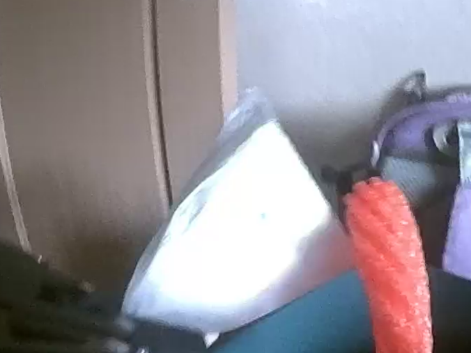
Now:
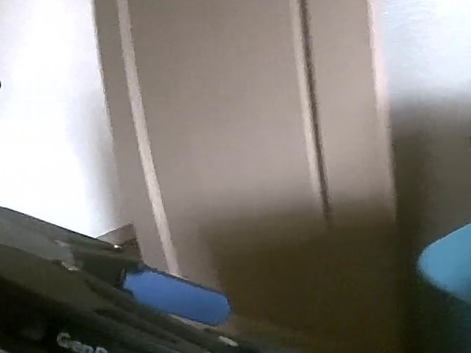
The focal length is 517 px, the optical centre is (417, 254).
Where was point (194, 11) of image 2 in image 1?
[51, 12]
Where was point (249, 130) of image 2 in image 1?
[99, 145]
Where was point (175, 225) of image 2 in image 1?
[35, 240]
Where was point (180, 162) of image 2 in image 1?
[36, 174]
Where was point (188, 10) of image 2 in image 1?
[46, 10]
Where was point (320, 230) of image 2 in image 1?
hidden
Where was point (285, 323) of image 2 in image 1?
hidden
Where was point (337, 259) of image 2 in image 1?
hidden
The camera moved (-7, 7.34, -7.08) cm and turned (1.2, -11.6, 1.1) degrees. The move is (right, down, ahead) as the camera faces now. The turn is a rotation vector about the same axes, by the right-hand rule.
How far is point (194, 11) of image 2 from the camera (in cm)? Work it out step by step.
Match in image 1: (51, 12)
Lens distortion: too large to triangulate
Depth ≈ 86.5 cm
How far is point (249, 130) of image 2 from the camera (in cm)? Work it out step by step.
Match in image 1: (99, 145)
Lens distortion: too large to triangulate
Depth ≈ 93.7 cm
